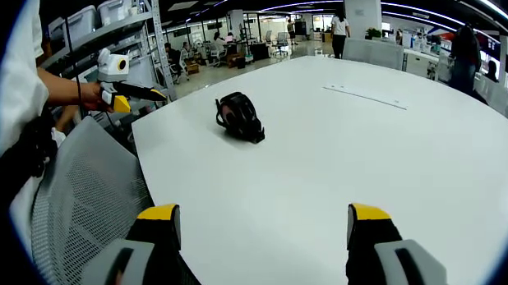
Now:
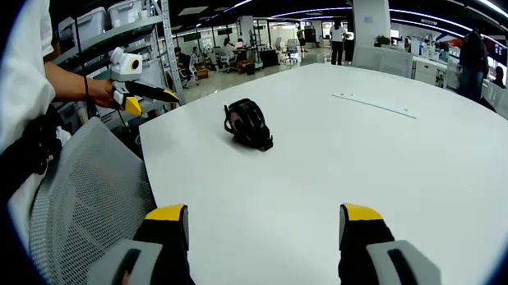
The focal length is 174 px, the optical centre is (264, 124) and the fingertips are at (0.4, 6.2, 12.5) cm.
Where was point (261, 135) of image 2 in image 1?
[253, 128]
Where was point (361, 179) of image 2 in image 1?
[355, 171]
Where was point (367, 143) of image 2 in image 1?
[360, 134]
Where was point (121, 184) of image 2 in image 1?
[116, 182]
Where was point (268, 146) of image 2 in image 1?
[260, 139]
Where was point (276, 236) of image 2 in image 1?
[272, 228]
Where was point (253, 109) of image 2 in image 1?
[245, 102]
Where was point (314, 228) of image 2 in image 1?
[311, 221]
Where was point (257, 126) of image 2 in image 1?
[249, 119]
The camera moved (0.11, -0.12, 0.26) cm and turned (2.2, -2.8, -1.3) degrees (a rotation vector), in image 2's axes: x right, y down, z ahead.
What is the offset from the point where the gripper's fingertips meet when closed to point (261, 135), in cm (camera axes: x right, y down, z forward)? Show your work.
In image 1: (253, 128)
Lens distortion: small
Without the rotation = (253, 128) rotated by (-2.2, 2.8, 1.3) degrees = (261, 135)
Parallax in x = 261 - 261 = 0 px, too small to triangulate
Depth by eye ≈ 32.9 cm
Right of the camera = (x - centre x) * depth / focal length = (261 - 264) * 32.9 / 174 = -0.6 cm
Down from the camera = (y - centre y) * depth / focal length = (135 - 124) * 32.9 / 174 = 2.1 cm
From the fingertips = (right, down, depth) - fingertips = (-0.6, 2.1, 32.9) - (0.4, 6.2, 12.5) = (-1.0, -4.1, 20.4) cm
Would closing now pinch that exact spot? no
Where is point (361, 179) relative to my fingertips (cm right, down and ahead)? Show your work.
In image 1: (355, 171)
Lens distortion: too large to triangulate
Depth by eye ≈ 22.8 cm
Right of the camera ≈ 14.7 cm
Down from the camera ≈ 8.4 cm
From the fingertips = (right, down, depth) - fingertips = (14.7, 8.4, 22.8) - (0.4, 6.2, 12.5) = (14.3, 2.2, 10.3) cm
Would closing now pinch that exact spot? no
